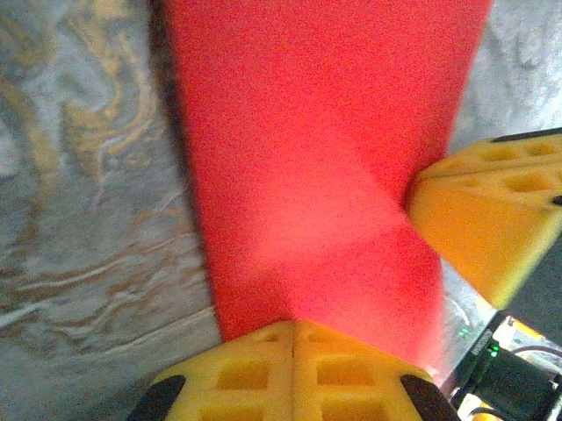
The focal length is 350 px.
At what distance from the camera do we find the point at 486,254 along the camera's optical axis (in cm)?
9.5

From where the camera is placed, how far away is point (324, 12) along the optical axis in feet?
0.20

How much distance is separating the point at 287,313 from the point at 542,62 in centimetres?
17.3

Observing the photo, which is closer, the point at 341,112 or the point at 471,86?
the point at 341,112

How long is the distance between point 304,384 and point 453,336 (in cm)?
24.6

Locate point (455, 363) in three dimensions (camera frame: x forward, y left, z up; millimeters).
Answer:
(321, -160, -144)

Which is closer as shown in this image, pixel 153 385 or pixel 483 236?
pixel 153 385

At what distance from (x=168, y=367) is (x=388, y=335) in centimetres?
10.8

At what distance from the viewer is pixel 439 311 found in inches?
7.80

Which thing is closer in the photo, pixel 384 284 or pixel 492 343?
pixel 384 284

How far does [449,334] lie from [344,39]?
0.807 ft

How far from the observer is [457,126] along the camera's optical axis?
0.12 metres

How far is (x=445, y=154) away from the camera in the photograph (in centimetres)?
12.2

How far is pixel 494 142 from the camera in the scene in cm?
11.9

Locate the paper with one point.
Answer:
[316, 158]

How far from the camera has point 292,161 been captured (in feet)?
0.23

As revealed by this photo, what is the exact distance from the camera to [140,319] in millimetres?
59

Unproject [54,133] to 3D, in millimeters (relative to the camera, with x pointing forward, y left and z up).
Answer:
(41, 28, 9)
